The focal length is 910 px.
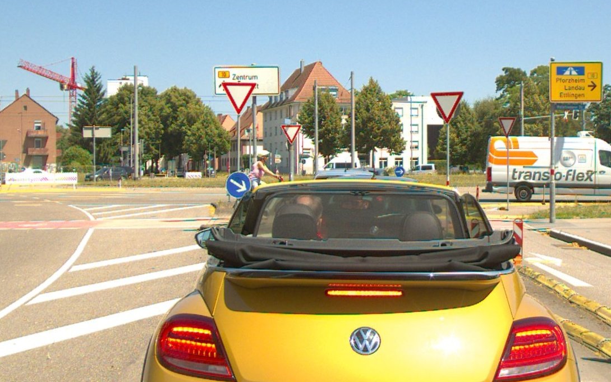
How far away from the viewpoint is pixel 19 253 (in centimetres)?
1797

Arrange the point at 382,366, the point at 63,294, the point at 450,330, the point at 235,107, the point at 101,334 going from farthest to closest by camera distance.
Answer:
1. the point at 235,107
2. the point at 63,294
3. the point at 101,334
4. the point at 450,330
5. the point at 382,366

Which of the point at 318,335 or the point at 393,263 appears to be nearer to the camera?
the point at 318,335

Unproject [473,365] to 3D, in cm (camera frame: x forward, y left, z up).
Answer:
(324, -60, -60)

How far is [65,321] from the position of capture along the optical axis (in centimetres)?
942

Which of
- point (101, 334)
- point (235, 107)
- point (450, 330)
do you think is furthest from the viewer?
point (235, 107)

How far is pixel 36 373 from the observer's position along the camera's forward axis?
6945mm

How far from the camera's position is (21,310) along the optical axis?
1023cm

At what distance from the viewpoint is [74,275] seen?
13723 mm

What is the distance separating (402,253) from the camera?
373 cm

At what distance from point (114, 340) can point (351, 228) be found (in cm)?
417

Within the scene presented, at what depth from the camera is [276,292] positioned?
3523 mm

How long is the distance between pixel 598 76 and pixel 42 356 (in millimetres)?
20840

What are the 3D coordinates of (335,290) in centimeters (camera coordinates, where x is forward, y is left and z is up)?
(346, -11, -36)

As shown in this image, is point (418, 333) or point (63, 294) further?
point (63, 294)

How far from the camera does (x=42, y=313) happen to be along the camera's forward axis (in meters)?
10.0

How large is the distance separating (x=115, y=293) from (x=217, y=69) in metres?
14.6

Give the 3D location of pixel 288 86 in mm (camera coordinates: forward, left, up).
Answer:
(25768, 470, 2846)

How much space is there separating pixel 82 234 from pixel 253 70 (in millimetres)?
6475

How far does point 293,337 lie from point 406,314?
0.44 meters

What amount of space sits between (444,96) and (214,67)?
278 inches

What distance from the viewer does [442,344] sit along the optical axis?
129 inches

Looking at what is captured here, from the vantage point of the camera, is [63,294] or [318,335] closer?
[318,335]
